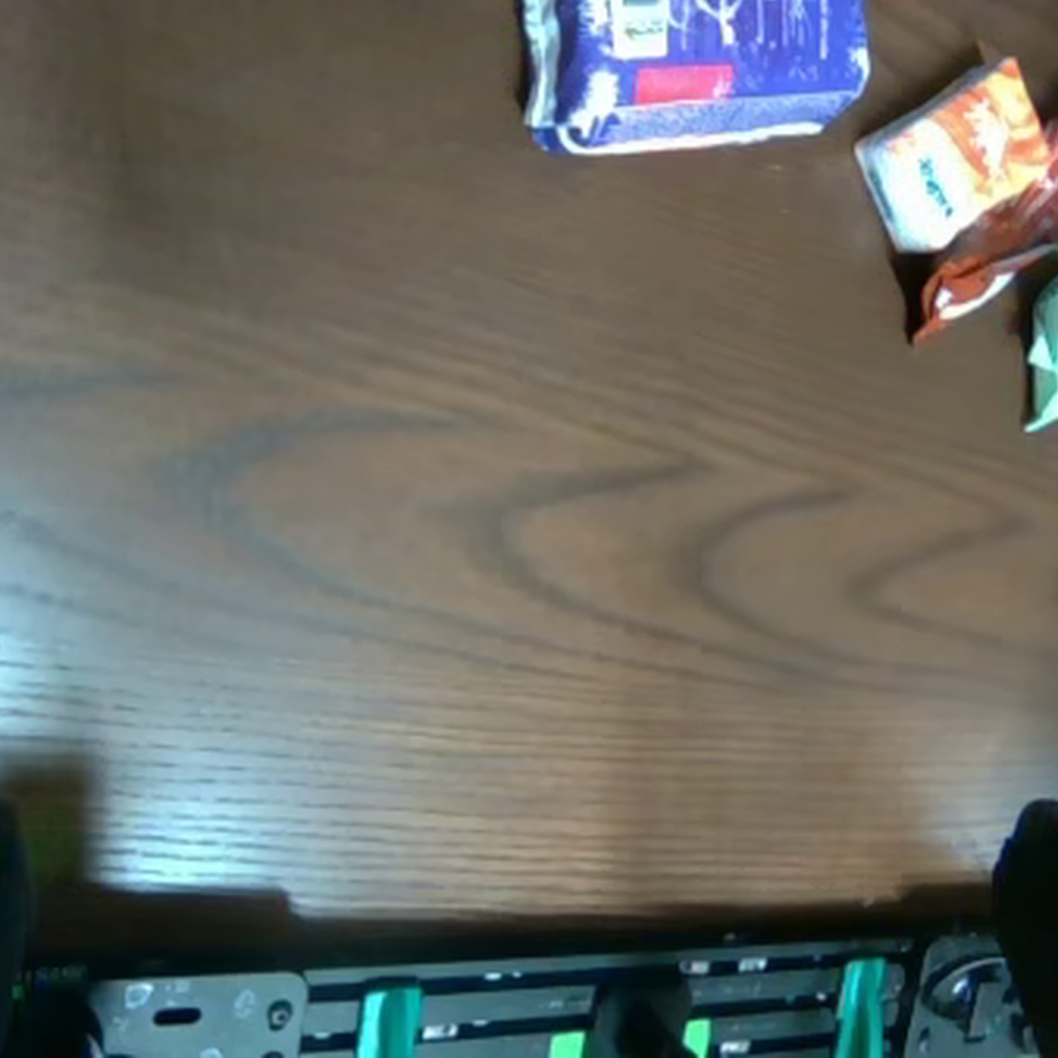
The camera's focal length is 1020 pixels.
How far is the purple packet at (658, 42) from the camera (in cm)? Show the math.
Physical span: about 12.4 cm
Edges: (530, 42), (865, 42)
Span in pixels = 865 - 530 = 335 px
Distance from the camera = focal length * physical span / span in pixels = 1020 * 12.4 / 335 = 37.8 cm
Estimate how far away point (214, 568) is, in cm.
35.9
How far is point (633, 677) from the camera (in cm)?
43.6
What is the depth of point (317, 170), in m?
0.355
